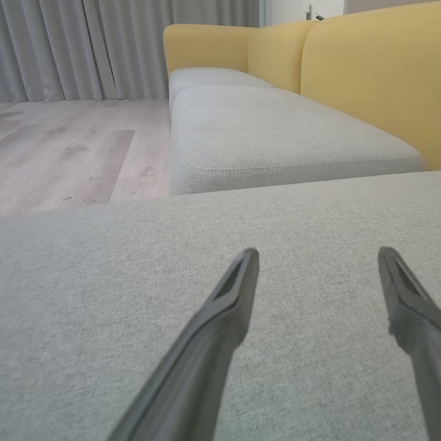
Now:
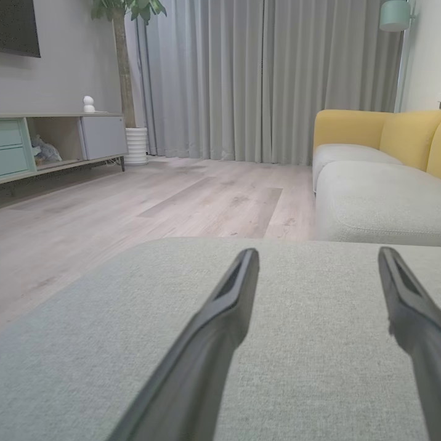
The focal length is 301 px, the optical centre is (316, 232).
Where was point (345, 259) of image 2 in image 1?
[167, 228]
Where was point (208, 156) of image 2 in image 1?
[24, 97]
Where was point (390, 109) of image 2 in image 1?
[254, 22]
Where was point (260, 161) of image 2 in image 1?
[101, 97]
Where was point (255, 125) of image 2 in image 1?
[83, 49]
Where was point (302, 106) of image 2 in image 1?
[143, 21]
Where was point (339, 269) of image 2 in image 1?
[148, 251]
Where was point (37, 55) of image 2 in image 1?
out of view
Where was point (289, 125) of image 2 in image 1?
[131, 48]
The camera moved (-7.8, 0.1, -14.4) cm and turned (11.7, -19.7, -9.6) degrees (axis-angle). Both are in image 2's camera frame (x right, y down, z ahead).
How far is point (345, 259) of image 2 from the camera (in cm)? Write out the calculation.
Match in image 1: (167, 228)
Lens distortion: small
Corrected for the turn = (167, 228) rotated by (-11.7, 19.7, 9.6) degrees = (277, 273)
Disparity in x = 277 - 345 = -68 px
Pixels from centre = 277 - 316 = -39 px
Depth = (focal length × move right - pixels from centre × move ahead) / disparity = (301 × (-7.8) - (-39) × (-14.4)) / (-68) = (-2347.8 - 561.6) / (-68) = -2909.4 / (-68) = 42.8 cm
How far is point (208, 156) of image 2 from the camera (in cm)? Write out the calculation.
Match in image 1: (24, 97)
Lens distortion: too large to triangulate
Depth ≈ 367.1 cm
